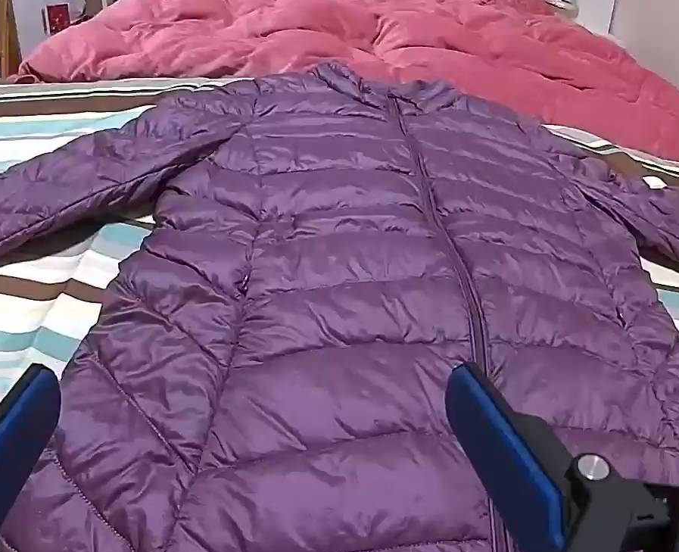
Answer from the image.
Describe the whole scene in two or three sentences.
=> A purple quilted puffer jacket lies spread out, zipped up, on a striped cloth in white, teal and brown. A rumpled pink duvet is bunched up behind it. Two dark gripper fingers with blue inner pads reach in from the bottom of the view.
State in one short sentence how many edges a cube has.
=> A cube has twelve edges.
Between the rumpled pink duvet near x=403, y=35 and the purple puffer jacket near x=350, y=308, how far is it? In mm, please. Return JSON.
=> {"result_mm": 789}
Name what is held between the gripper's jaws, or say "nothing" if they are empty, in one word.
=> Nothing
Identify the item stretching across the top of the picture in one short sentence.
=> It is a rumpled pink duvet.
